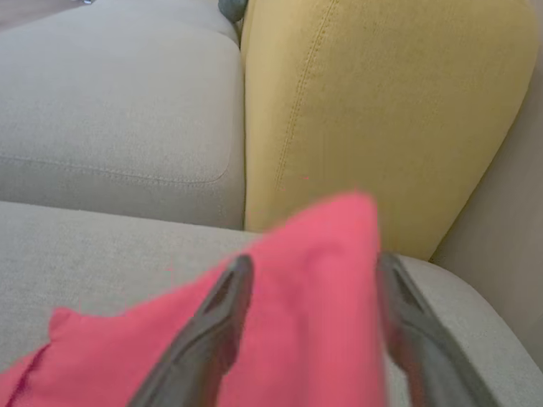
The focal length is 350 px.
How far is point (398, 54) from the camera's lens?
0.375 metres

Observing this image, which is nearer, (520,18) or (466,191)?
(520,18)

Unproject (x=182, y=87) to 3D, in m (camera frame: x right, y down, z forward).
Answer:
(-0.176, -0.231, 0.756)

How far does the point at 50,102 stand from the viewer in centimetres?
55.6

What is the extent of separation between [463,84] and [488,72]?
0.105 feet

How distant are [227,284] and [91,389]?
0.127m

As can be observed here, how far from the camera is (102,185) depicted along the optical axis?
495mm

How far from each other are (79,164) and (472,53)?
1.628 feet

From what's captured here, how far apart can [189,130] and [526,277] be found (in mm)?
538

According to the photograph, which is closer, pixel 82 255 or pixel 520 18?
pixel 82 255

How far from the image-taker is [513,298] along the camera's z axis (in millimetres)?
409

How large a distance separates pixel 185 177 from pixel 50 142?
0.174 m

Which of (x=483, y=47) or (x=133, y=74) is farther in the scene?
(x=133, y=74)

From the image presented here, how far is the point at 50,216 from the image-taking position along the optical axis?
353 mm

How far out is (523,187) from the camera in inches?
16.73

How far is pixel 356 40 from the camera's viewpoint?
0.372 meters

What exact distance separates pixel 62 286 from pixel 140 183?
0.255m

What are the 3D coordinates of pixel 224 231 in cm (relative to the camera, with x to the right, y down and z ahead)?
(-5.2, 3.2, 39.8)

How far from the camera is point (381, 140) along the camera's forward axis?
423 mm

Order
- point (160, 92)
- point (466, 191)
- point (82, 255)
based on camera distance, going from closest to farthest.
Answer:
point (82, 255) → point (466, 191) → point (160, 92)

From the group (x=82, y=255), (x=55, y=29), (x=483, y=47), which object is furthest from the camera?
(x=55, y=29)

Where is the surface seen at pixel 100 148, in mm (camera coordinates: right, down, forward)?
(-229, -73, 511)

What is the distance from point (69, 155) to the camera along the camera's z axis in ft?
1.625
